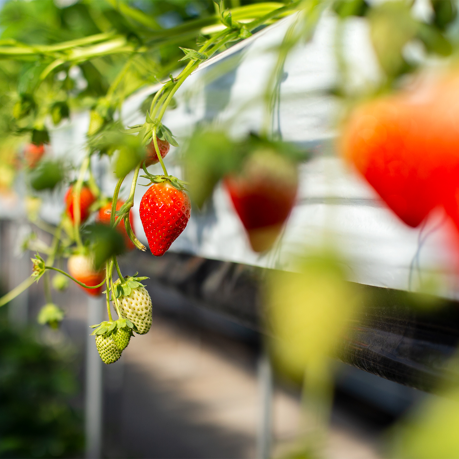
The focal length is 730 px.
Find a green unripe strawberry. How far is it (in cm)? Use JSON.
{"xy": [137, 309], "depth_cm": 33.9}
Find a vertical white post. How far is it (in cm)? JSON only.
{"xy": [93, 384], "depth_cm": 116.9}
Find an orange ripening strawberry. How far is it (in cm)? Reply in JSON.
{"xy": [263, 196], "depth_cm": 31.0}
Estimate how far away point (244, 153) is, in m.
0.29
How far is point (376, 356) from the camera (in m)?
0.34
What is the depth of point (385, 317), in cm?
33.1
